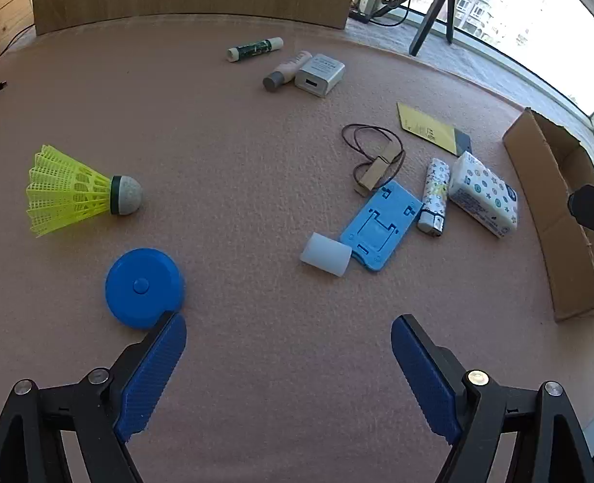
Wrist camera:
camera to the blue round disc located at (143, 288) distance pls 15.7 cm
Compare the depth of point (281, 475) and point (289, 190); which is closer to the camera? point (281, 475)
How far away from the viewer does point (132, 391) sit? 6.6 cm
